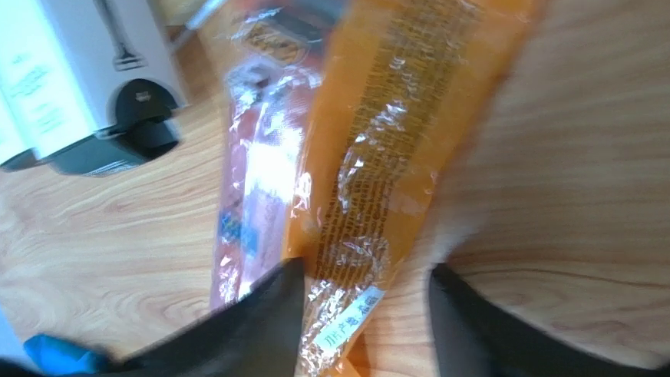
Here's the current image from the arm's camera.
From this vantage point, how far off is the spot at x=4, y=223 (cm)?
47 cm
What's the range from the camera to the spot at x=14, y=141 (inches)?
8 in
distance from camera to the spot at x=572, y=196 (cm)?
11 cm
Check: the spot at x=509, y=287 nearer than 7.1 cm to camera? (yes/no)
No
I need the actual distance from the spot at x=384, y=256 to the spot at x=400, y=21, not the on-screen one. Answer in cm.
6 cm
